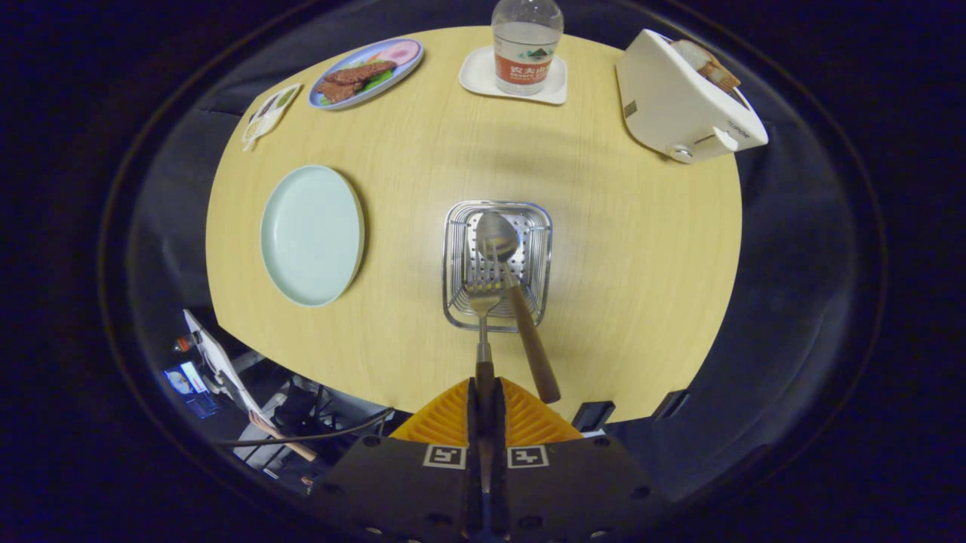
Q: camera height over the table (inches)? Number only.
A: 10.7
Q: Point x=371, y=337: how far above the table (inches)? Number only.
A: 0.0
